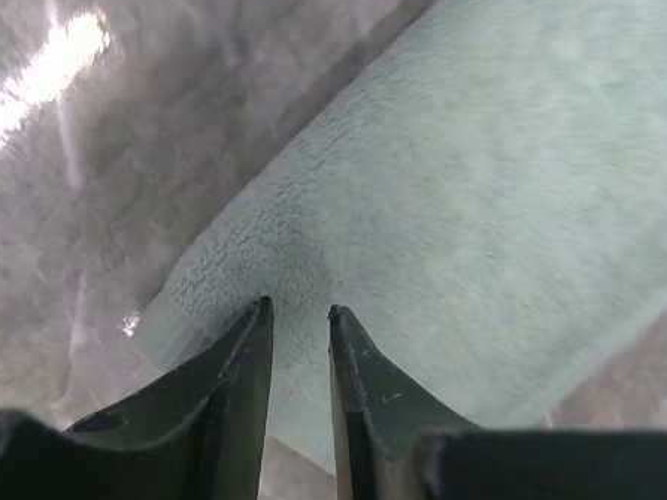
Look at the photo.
which farther point x=591, y=290 or point x=197, y=479 = point x=591, y=290
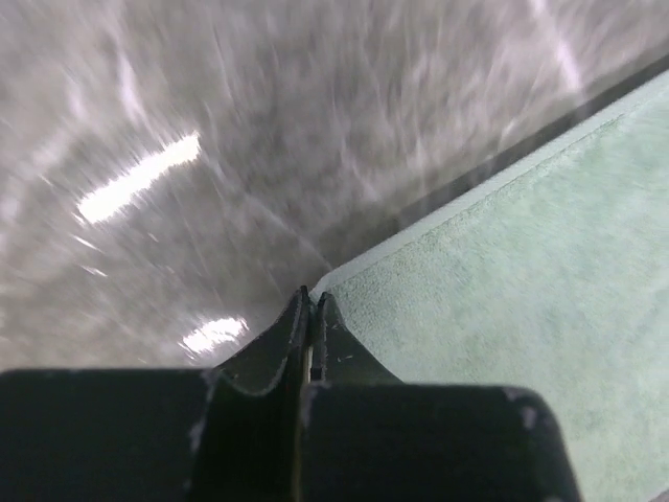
which farther point x=463, y=277 or point x=623, y=487 = point x=623, y=487
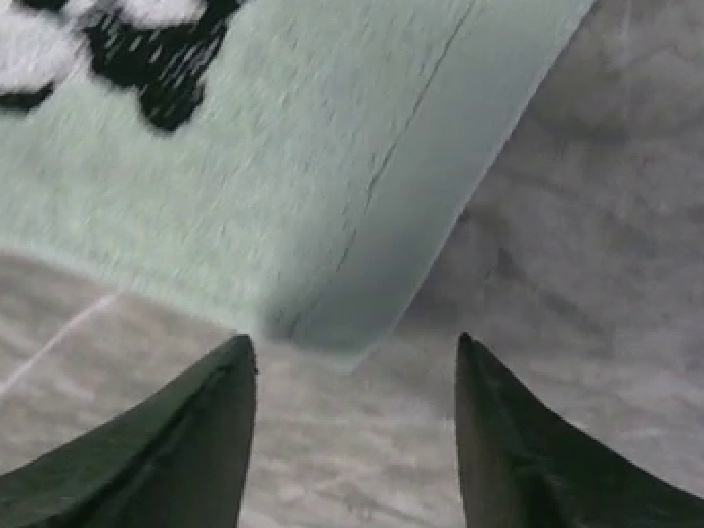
which farther point x=123, y=363 or point x=529, y=33 = point x=123, y=363
